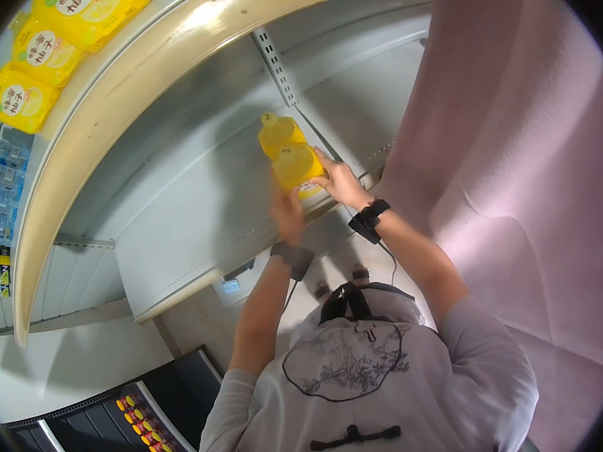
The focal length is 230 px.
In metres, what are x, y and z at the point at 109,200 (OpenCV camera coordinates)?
(-0.606, -0.083, 0.544)

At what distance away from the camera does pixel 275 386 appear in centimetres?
21.5

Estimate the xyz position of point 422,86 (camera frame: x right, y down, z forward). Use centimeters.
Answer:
(14.5, -16.7, 21.2)

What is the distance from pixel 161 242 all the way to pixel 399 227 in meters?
0.706

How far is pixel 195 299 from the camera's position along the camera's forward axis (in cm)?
152.1

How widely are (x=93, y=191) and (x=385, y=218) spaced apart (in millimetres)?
755

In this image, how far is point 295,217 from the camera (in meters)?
0.455

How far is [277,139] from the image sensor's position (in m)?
0.459

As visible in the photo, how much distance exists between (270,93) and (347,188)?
0.391 metres

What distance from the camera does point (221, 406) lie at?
201 millimetres

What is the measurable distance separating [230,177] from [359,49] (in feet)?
1.831

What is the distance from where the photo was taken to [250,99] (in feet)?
1.851

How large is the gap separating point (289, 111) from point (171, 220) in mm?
504

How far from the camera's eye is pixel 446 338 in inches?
8.49

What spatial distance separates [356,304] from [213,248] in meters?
0.413

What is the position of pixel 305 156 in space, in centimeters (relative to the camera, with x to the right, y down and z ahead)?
(0.7, -13.3, 43.5)

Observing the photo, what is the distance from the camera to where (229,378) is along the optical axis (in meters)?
0.254

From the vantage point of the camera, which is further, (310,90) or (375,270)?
(375,270)

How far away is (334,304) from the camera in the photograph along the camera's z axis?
0.448 metres
